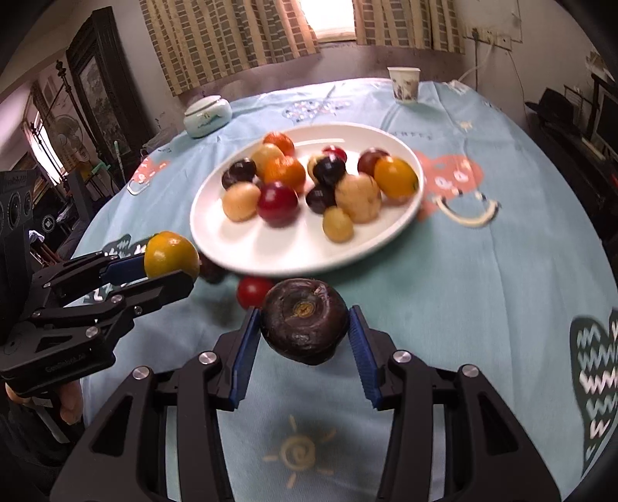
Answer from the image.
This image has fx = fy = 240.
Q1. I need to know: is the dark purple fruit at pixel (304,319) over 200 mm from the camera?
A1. no

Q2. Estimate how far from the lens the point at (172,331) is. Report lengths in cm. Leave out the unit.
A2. 18.8

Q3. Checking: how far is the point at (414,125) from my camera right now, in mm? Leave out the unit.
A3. 331

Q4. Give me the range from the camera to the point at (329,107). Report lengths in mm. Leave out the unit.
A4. 457

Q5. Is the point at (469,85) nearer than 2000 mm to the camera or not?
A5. yes

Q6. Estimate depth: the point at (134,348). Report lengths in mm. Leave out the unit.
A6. 182

